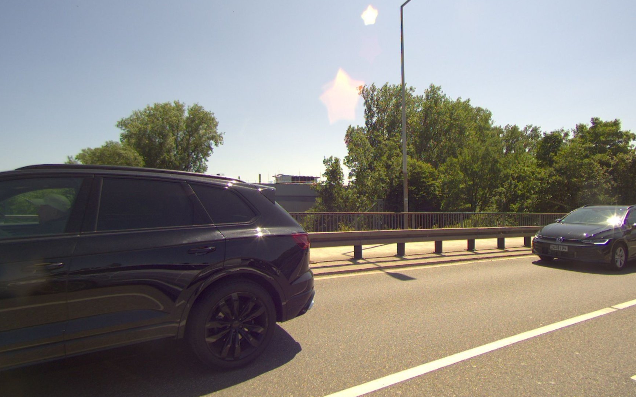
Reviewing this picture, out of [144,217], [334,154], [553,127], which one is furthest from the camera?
[334,154]

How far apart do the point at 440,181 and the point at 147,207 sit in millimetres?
43758

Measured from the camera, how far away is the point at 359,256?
27.6 feet

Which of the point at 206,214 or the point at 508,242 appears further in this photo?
the point at 508,242

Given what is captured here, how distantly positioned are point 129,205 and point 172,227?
0.38 metres

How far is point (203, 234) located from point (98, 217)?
88cm

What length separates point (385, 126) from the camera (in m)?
67.2

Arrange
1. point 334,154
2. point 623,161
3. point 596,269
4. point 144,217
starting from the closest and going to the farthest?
point 144,217, point 596,269, point 623,161, point 334,154

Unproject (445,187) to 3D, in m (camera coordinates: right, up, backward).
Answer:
(16.18, 1.34, -45.13)

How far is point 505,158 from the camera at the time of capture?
43633 mm

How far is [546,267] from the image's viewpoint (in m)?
7.82

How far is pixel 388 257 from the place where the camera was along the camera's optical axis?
841cm

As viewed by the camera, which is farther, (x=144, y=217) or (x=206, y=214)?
(x=206, y=214)

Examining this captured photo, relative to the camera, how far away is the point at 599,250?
8025 mm

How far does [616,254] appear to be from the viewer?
26.8ft

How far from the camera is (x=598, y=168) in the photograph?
2740 cm

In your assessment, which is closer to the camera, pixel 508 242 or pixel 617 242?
pixel 617 242

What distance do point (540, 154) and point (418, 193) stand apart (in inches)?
680

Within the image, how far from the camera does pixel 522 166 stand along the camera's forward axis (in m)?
34.9

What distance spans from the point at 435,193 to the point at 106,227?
4677cm

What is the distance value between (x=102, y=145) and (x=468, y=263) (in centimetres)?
8135

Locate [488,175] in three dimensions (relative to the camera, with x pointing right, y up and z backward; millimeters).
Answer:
(20442, 2594, -42519)

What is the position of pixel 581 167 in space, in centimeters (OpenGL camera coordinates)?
(1975, 228, -2644)
